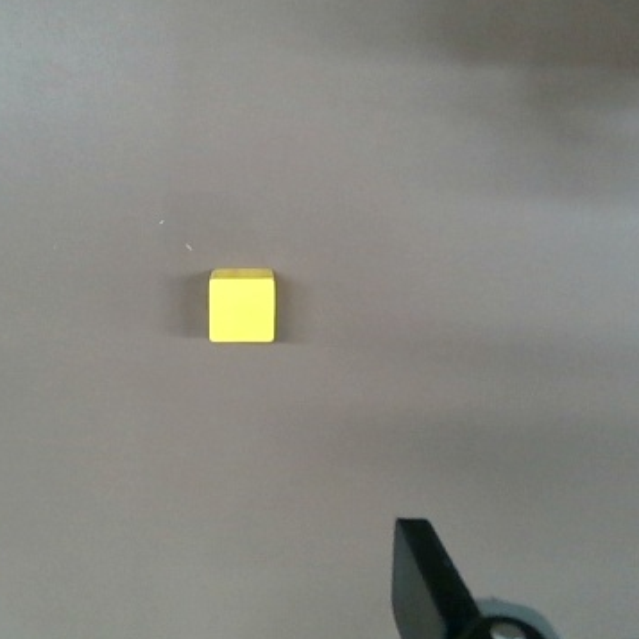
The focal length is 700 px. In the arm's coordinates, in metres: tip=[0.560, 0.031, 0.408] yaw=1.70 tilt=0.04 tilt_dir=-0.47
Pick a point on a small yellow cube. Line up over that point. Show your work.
Small yellow cube: at (240, 290)
Spot straight below the gripper: (233, 294)
Gap right in the image ≈ 0.005 m
Gap up in the image ≈ 0.002 m
Image right, in the arm's axes = (cos(yaw), sin(yaw)) = (cos(1.70), sin(1.70)) = (-0.129, 0.992)
Image up, in the arm's axes = (-sin(yaw), cos(yaw)) = (-0.992, -0.129)
Move = gap right × image right + gap up × image up = 0.005 × (-0.129, 0.992) + 0.002 × (-0.992, -0.129) = (-0.003, 0.005) m
Target = tip + move = (0.560, 0.031) + (-0.003, 0.005) = (0.557, 0.036) m
Distance to move = √((-0.003)² + 0.005²) = 0.006 m
Already lined up (within 0.02 m)? 0.006 < 0.02, so yes
